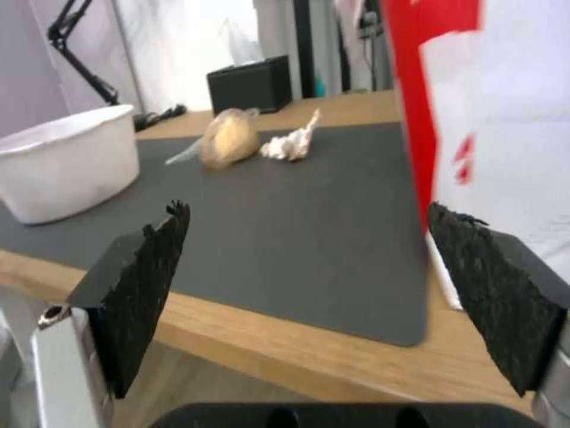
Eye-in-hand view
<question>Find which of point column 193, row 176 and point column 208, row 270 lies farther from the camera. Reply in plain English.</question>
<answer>I'd go with point column 193, row 176.</answer>
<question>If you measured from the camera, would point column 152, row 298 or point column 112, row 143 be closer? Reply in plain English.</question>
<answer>Point column 152, row 298 sits closer.</answer>
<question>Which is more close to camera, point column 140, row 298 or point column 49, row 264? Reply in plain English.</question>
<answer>Point column 140, row 298 sits closer.</answer>
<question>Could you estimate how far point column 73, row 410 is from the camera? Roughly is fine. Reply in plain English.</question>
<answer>55 mm or so.</answer>
